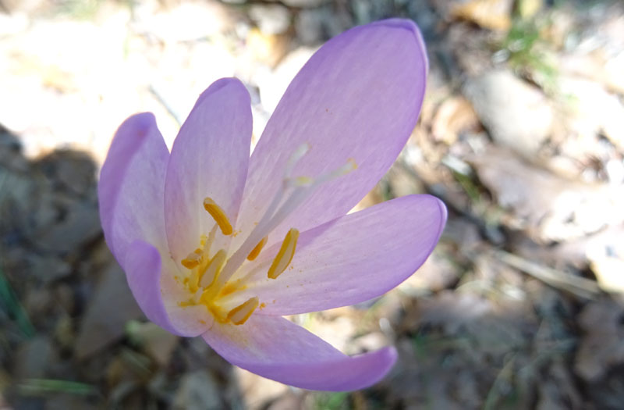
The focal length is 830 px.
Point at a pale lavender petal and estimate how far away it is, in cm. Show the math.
Position in the image: (341, 121)
Edges: (238, 243), (414, 26)
Span in pixels = √((414 − 238)² + (243 − 26)²) = 279 px
Actual span ≈ 4.8 cm
Depth = focal length × actual span ÷ span in pixels = 830 × 4.8 ÷ 279 = 14.3 cm
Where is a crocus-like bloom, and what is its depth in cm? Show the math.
Position in the image: (277, 210)
Edges: (164, 326), (423, 48)
Span in pixels = √((423 − 164)² + (326 − 48)²) = 380 px
Actual span ≈ 6.5 cm
Depth = focal length × actual span ÷ span in pixels = 830 × 6.5 ÷ 380 = 14.2 cm
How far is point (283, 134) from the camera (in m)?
0.15
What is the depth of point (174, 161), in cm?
13.7
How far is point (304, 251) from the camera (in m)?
0.15
